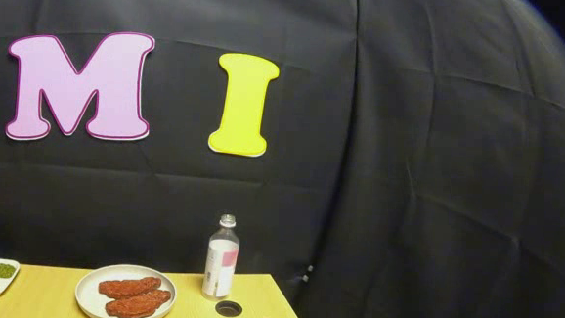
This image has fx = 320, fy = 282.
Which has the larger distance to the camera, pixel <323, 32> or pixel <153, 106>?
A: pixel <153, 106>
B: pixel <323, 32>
B
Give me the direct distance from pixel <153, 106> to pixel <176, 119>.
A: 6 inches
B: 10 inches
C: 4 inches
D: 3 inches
D
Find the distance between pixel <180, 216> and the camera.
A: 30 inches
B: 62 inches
A
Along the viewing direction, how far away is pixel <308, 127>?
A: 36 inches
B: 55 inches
A
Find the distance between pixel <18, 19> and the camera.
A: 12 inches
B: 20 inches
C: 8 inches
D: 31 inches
B
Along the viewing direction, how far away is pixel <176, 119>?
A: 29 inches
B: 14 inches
A
